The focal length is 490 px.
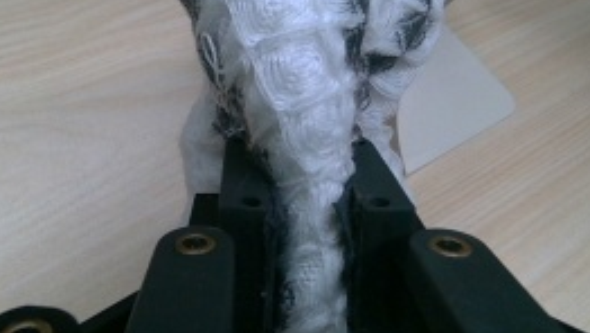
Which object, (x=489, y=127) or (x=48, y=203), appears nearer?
(x=48, y=203)

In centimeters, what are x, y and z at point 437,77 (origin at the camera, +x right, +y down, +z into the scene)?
(7.1, -4.5, 25.0)

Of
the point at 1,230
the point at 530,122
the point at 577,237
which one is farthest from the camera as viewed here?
the point at 530,122

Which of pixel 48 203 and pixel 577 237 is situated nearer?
pixel 48 203

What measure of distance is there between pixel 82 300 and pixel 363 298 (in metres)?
0.115

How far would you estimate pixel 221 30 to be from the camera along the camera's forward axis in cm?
8.2

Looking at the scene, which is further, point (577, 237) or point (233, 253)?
point (577, 237)

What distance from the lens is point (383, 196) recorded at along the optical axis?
85 mm

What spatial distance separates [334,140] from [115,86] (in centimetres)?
14.5

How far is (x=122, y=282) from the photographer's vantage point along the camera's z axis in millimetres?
166

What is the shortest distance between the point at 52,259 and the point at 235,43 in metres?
0.122

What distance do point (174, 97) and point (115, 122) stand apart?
0.027 metres

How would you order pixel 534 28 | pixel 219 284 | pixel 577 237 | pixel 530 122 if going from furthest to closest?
pixel 534 28
pixel 530 122
pixel 577 237
pixel 219 284

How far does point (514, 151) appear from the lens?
9.42 inches

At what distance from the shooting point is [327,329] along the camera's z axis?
8.5 centimetres

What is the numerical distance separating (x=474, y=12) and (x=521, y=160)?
0.096m

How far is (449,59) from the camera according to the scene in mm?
258

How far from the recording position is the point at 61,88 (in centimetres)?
19.4

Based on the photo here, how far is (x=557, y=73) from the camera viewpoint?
27.4cm

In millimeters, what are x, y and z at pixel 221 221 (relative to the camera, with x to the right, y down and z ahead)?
(-12, 9, 80)

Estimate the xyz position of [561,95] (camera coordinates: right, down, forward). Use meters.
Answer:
(0.139, -0.038, 0.266)

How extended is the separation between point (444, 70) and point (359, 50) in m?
0.177

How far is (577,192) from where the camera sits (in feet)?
0.777
